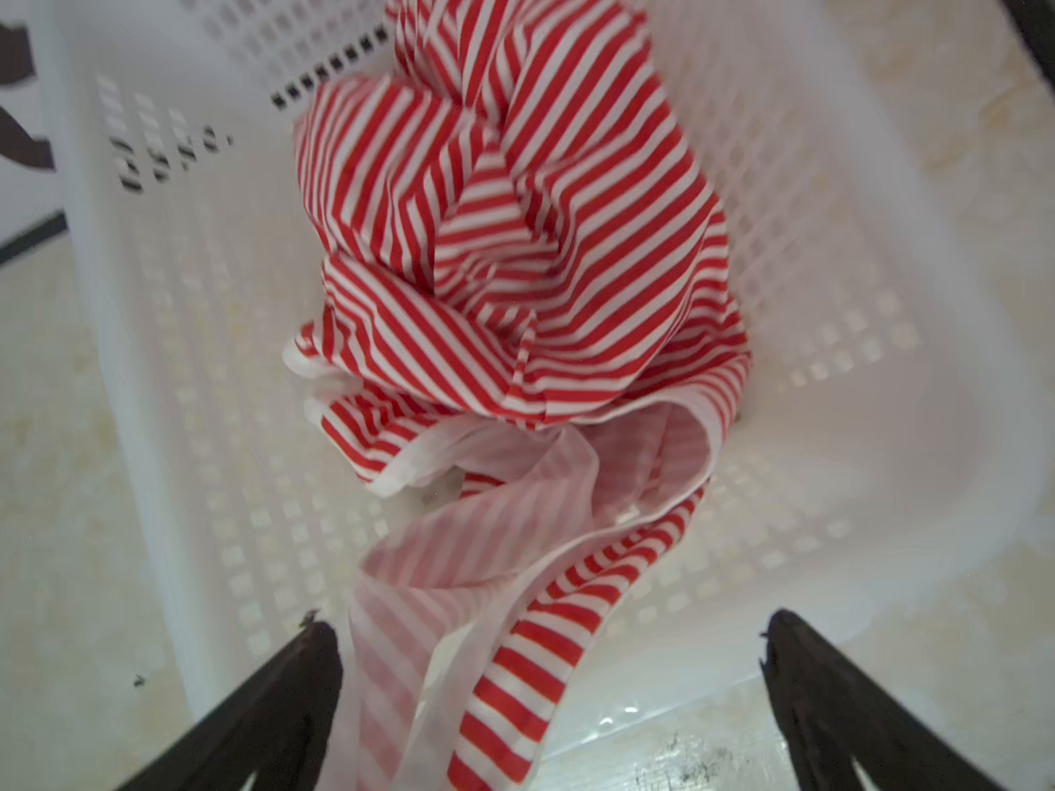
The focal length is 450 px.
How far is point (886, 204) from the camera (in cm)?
12.8
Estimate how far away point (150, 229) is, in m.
0.197
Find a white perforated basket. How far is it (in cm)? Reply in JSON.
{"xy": [880, 476], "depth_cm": 14.0}
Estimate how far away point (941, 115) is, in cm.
22.8
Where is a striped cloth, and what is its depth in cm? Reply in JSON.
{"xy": [527, 331], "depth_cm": 19.3}
